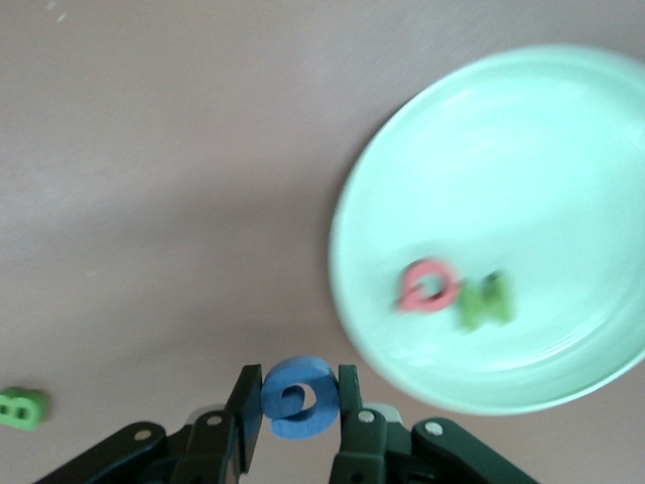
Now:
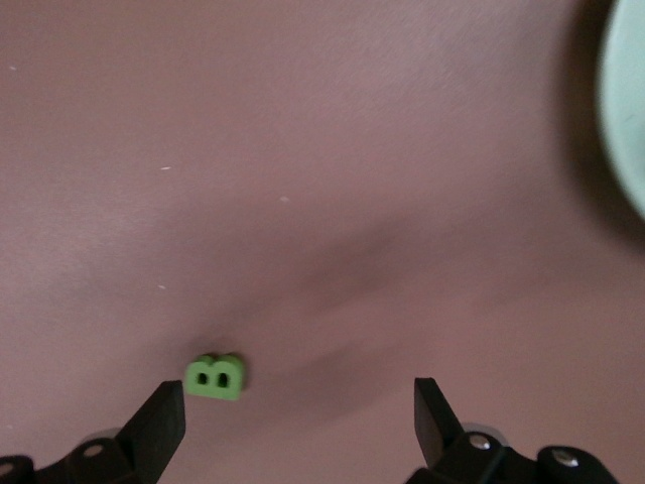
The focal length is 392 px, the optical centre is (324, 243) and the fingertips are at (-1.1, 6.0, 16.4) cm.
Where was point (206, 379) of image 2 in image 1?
[6, 410]
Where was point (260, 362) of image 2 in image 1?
[62, 398]
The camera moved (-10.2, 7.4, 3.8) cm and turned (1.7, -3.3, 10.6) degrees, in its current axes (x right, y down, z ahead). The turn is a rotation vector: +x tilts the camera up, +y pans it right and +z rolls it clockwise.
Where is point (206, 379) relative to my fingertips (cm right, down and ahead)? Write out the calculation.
In image 1: (6, 410)
Lens distortion: small
Corrected for the turn = (6, 410) rotated by (-1.7, 3.3, -10.6) degrees = (73, 469)
Shift in x = 73 - 206 = -133 px
Pixels from centre = 73 - 324 = -251 px
Depth = (focal length * move right - pixels from centre * move ahead) / shift = (392 * (-10.2) - (-251) * 3.8) / (-133) = (-3998.4 - (-953.8)) / (-133) = -3044.6 / (-133) = 22.9 cm
Right of the camera = (x - centre x) * depth / focal length = (206 - 324) * 22.9 / 392 = -6.9 cm
Down from the camera = (y - centre y) * depth / focal length = (379 - 243) * 22.9 / 392 = 7.9 cm
Offset = (right, down, depth) - fingertips = (-6.9, 7.9, 22.9) - (-1.1, 6.0, 16.4) = (-5.8, 1.9, 6.5) cm
Between the fingers? no
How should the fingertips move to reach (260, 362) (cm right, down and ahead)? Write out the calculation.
In image 1: (62, 398)
Lens distortion: small
Corrected for the turn = (62, 398) rotated by (-1.7, 3.3, -10.6) degrees = (123, 449)
Shift in x = 123 - 260 = -137 px
Pixels from centre = 123 - 324 = -201 px
Depth = (focal length * move right - pixels from centre * move ahead) / shift = (392 * (-10.2) - (-201) * 3.8) / (-137) = (-3998.4 - (-763.8)) / (-137) = -3234.6 / (-137) = 23.6 cm
Right of the camera = (x - centre x) * depth / focal length = (260 - 324) * 23.6 / 392 = -3.9 cm
Down from the camera = (y - centre y) * depth / focal length = (362 - 243) * 23.6 / 392 = 7.2 cm
Offset = (right, down, depth) - fingertips = (-3.9, 7.2, 23.6) - (-1.1, 6.0, 16.4) = (-2.8, 1.2, 7.2) cm
Between the fingers? no
